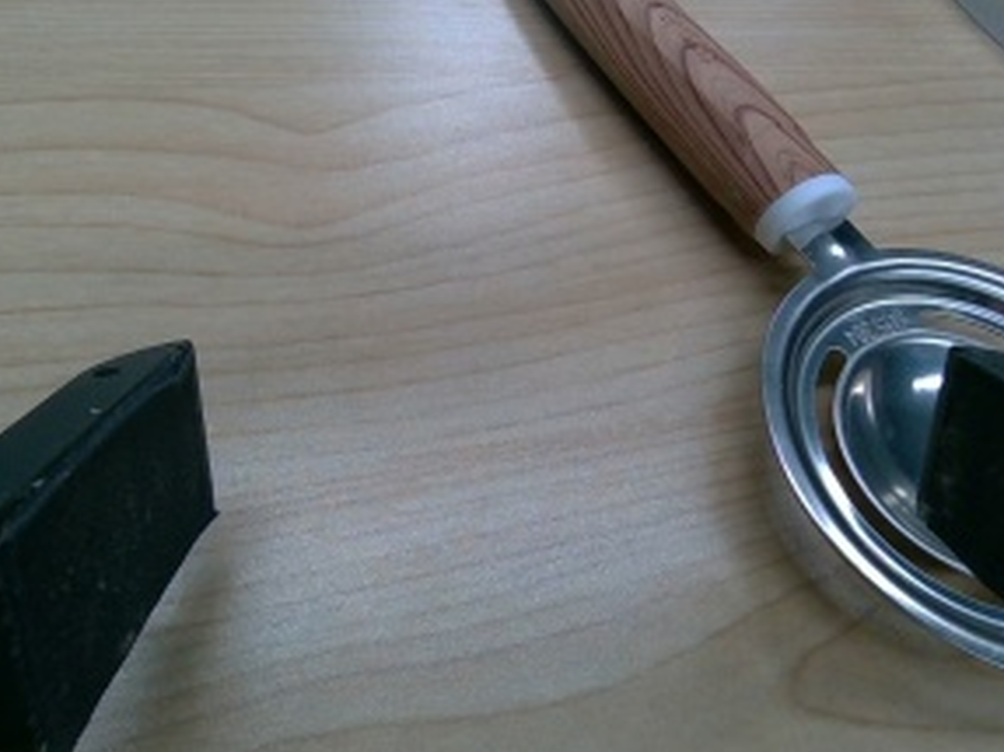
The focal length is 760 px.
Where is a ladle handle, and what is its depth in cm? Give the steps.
Location: (701, 99)
Opposite edges: (640, 111), (715, 43)
Apparent span = sqrt((715 - 640)^2 + (111 - 43)^2) = 101 px
Physical span ≈ 1.9 cm
Depth = focal length * physical span / apparent span = 760 * 1.9 / 101 = 14.3 cm
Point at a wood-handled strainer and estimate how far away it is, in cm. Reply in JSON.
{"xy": [886, 306], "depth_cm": 13.0}
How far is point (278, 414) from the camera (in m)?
0.12
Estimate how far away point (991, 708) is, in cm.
10.8
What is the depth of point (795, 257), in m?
0.14
